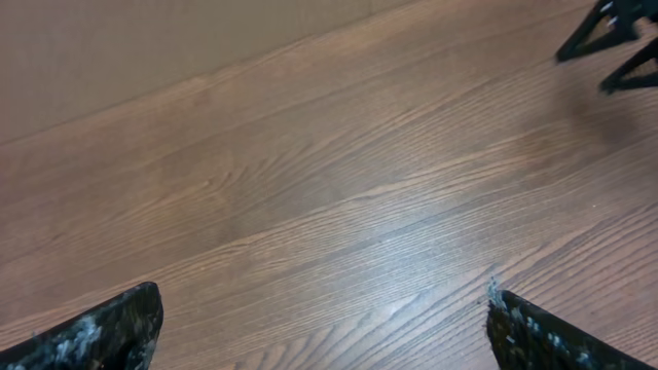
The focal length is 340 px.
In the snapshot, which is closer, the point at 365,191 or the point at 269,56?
the point at 365,191

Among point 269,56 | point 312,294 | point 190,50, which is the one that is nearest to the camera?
point 312,294

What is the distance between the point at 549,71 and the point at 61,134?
91.5cm

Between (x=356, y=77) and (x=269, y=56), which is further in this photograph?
(x=269, y=56)

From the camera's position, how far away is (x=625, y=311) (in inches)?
15.62

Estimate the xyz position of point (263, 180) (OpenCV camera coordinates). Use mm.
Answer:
(-108, -8, 543)

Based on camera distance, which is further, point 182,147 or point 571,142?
point 182,147

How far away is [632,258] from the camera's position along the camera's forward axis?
1.385ft

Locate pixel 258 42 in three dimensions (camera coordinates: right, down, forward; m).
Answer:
(-0.143, -0.284, 0.661)

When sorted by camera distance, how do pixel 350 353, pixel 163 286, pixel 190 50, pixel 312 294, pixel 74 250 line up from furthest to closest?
pixel 190 50 → pixel 74 250 → pixel 163 286 → pixel 312 294 → pixel 350 353

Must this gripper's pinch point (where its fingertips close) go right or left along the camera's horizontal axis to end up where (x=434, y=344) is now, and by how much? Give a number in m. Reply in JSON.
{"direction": "right", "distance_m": 0.128}

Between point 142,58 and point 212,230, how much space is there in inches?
14.20

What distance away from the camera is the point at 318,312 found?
440 millimetres

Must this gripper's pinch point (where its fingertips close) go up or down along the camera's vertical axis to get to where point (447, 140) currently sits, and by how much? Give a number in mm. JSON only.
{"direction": "up", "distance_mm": 106}

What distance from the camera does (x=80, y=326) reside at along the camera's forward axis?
0.068 m

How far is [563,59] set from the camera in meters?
0.388

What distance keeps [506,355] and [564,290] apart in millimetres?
422

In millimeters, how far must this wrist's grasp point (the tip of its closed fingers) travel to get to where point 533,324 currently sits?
51

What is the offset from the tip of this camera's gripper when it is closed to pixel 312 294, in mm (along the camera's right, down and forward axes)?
(-24, 114, 356)

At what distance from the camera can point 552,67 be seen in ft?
1.881

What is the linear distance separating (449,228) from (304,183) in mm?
226

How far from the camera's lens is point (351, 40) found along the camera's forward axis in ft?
2.179

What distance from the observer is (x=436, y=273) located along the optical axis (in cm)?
44.3

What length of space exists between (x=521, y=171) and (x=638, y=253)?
0.170 metres

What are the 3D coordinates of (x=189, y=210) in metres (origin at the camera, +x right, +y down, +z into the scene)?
(-0.226, 0.040, 0.535)

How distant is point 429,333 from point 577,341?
38.8cm

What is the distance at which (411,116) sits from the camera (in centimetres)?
56.3
